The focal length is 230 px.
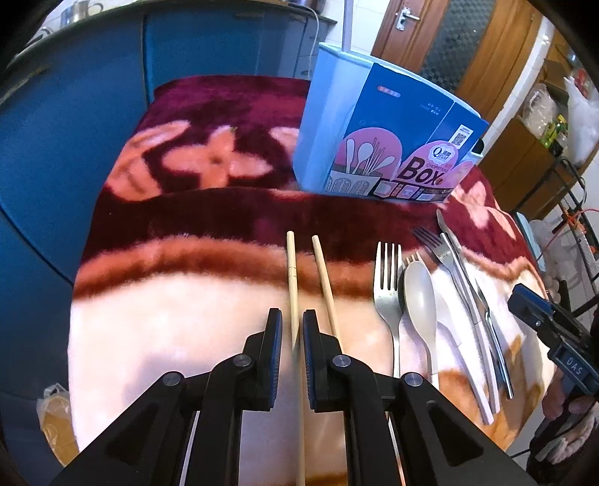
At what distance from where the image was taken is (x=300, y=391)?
0.107 meters

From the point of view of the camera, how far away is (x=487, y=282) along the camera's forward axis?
17.3 cm

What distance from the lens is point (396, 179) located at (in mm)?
174

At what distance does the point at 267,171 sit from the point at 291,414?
192mm

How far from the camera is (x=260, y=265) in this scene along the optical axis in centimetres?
13.9

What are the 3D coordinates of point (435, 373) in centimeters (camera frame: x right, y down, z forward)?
(9.1, 7.5, 11.4)

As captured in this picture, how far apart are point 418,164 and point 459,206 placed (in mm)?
125

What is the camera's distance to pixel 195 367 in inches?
4.06

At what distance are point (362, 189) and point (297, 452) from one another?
0.194 meters

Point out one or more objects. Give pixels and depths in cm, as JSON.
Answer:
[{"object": "blue utensil box", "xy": [378, 138], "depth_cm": 13.7}, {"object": "pale spoon", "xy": [421, 295], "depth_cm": 14.1}, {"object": "steel fork", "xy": [388, 288], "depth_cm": 14.5}]

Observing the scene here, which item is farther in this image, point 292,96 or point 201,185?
point 292,96

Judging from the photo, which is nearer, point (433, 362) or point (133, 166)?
point (433, 362)

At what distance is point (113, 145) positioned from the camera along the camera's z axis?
32.5cm

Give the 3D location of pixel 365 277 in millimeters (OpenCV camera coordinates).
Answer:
(47, 14, 148)

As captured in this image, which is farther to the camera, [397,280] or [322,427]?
[397,280]

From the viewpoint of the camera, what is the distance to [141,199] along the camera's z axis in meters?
0.162

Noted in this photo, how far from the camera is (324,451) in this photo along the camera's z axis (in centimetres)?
9.0

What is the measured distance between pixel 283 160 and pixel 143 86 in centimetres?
41.4
